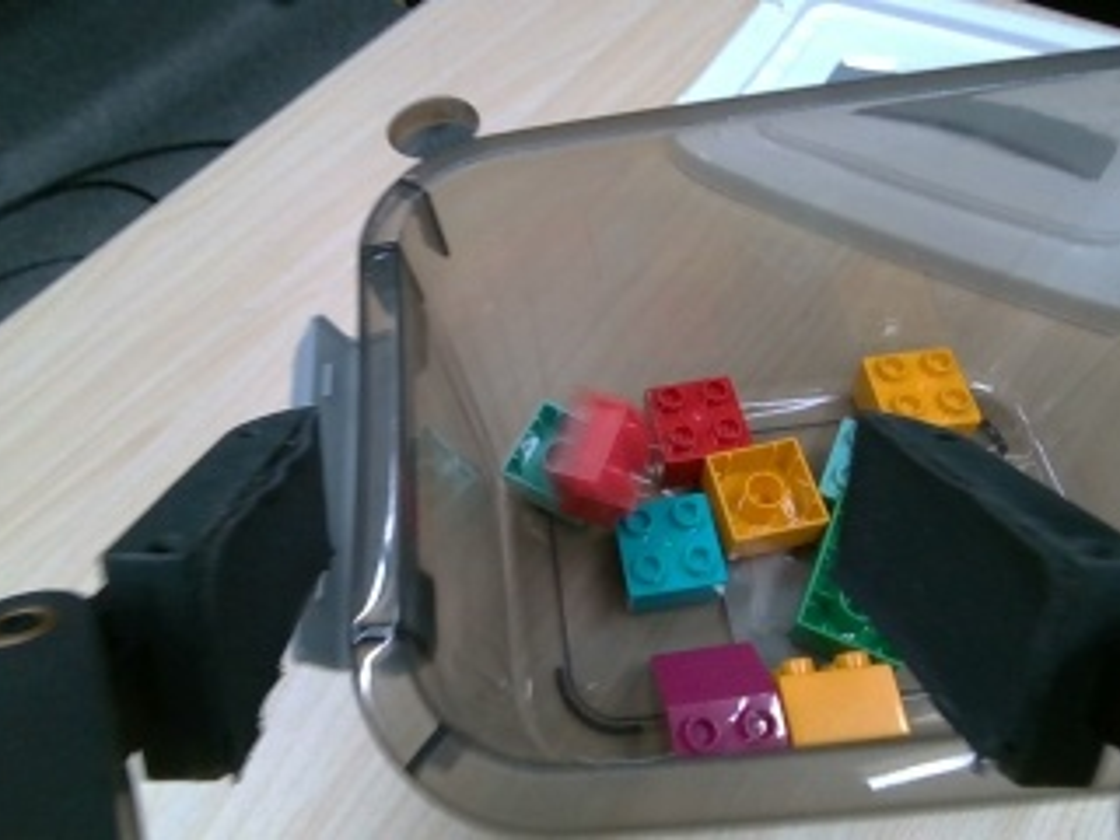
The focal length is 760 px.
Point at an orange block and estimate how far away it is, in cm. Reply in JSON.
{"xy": [845, 708], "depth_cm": 20.8}
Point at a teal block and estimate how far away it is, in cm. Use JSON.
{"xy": [673, 568], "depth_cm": 24.7}
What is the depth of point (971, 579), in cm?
7.8
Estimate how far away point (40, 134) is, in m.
1.447
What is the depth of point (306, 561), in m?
0.088
